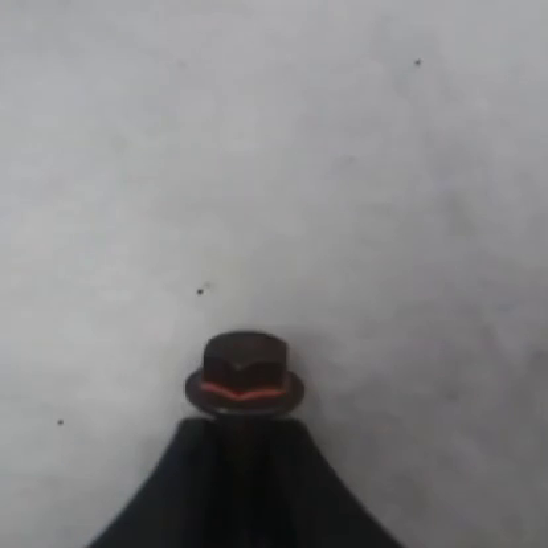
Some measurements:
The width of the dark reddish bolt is 2 cm.
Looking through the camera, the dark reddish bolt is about 11 cm away.
